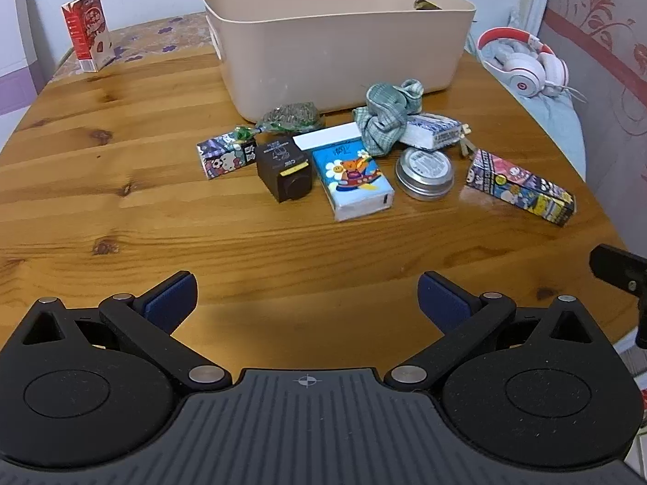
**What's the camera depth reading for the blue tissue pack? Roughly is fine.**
0.26 m

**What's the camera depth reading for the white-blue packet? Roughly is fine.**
0.27 m

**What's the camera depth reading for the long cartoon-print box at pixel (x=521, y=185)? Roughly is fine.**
0.26 m

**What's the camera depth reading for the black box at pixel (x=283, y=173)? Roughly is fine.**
0.25 m

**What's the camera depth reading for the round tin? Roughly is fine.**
0.27 m

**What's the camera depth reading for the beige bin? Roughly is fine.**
0.28 m

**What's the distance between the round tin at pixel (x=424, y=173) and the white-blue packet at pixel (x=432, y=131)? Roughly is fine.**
0.04 m

